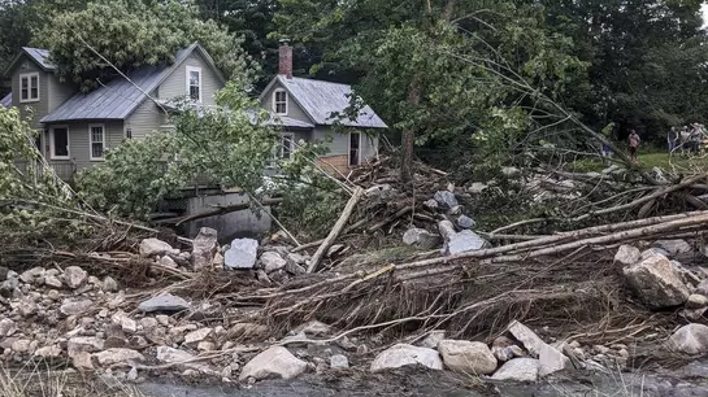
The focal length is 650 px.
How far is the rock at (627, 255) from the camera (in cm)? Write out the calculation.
Edge pixels: (614, 255), (641, 255)
Actual span ≈ 31.6 cm
Apparent span = 641 − 614 = 27 px
Distance = focal length × actual span ÷ apparent span = 650 × 31.6 ÷ 27 = 760.7 cm
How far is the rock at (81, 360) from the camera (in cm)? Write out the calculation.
Edge pixels: (71, 361), (93, 361)
Actual span ≈ 23.6 cm
Apparent span = 93 − 71 = 22 px
Distance = focal length × actual span ÷ apparent span = 650 × 23.6 ÷ 22 = 697.3 cm
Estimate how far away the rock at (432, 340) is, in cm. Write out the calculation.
Edge pixels: (442, 330), (426, 347)
Actual span ≈ 25.8 cm
Apparent span = √((442 − 426)² + (347 − 330)²) = 23 px
Distance = focal length × actual span ÷ apparent span = 650 × 25.8 ÷ 23 = 729.1 cm
